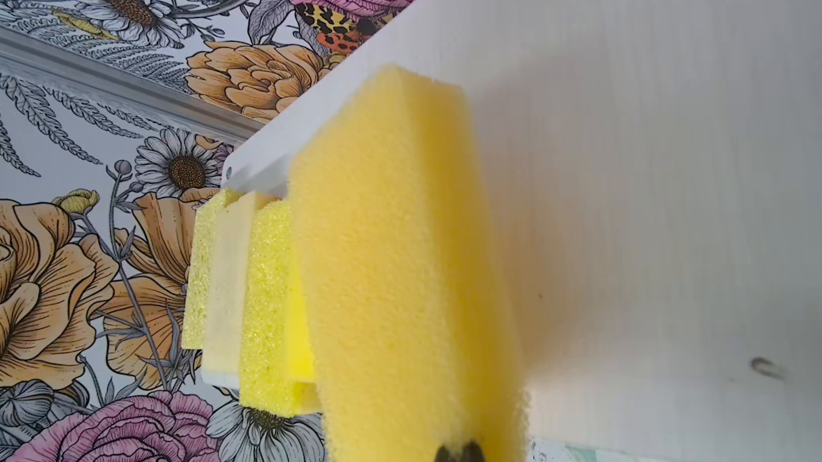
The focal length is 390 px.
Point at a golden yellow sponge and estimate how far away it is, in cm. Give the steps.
Pixel: (274, 325)
Opposite edges: (252, 223), (281, 415)
Span in pixels = √((281 - 252)² + (415 - 223)²) = 194 px
True span ≈ 12.1 cm
Depth = focal length × true span / span in pixels = 390 × 12.1 / 194 = 24.3 cm
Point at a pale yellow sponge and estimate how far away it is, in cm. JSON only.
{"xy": [409, 315], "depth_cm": 10.0}
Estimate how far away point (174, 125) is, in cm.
64.7
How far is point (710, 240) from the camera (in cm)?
10.5
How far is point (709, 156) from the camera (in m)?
0.11
